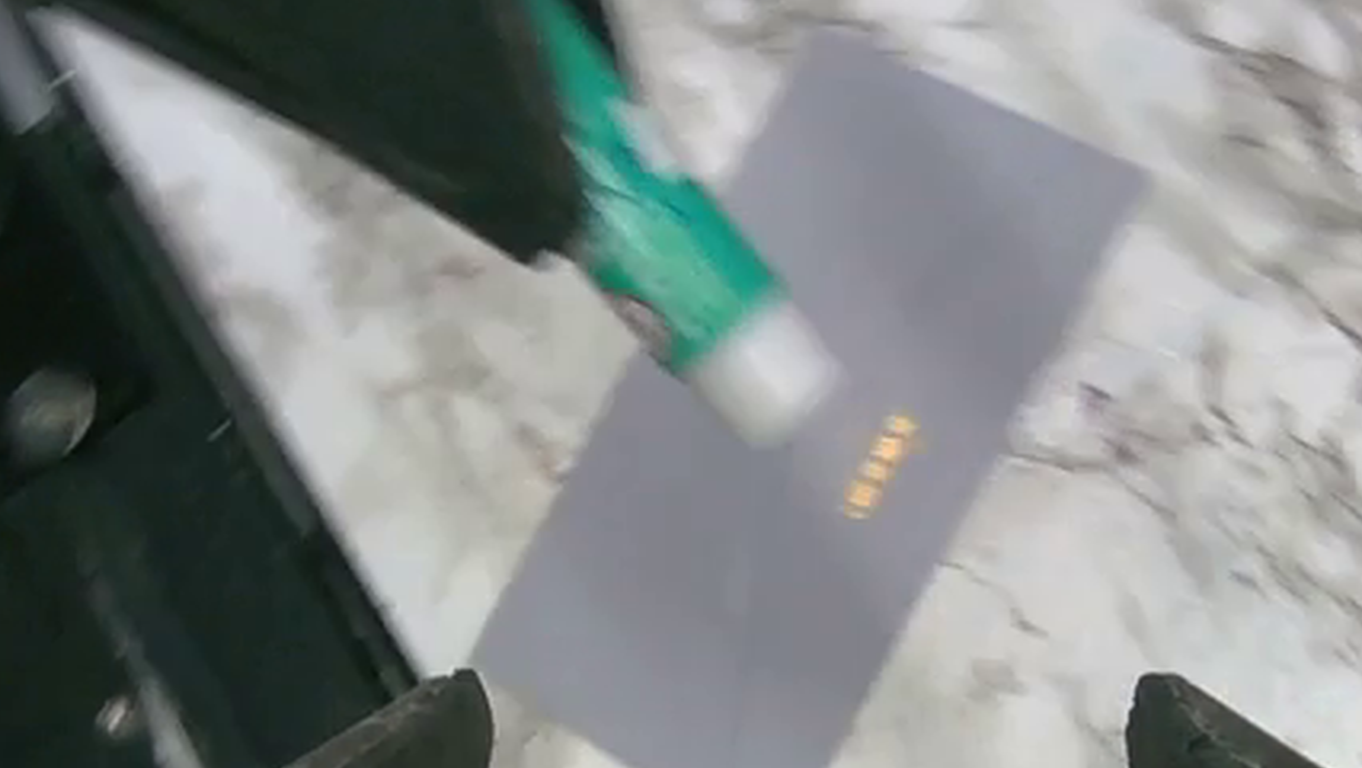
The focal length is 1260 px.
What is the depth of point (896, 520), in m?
0.357
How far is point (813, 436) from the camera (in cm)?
36.4
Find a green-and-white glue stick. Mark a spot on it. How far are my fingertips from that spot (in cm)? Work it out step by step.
Where the fingertips would meet: pixel (804, 705), depth ≈ 14.9 cm
Green-and-white glue stick: pixel (692, 289), depth ≈ 15.3 cm
Ahead = object depth - fingertip depth = 15.3 - 14.9 = 0.4 cm
Right of the fingertips ≈ -1.4 cm
Down from the fingertips ≈ -5.0 cm
Straight-line distance = √(ahead² + right² + down²) = √(0.4² + (-1.4)² + (-5.0)²) = 5.2 cm
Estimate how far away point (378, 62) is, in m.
0.141
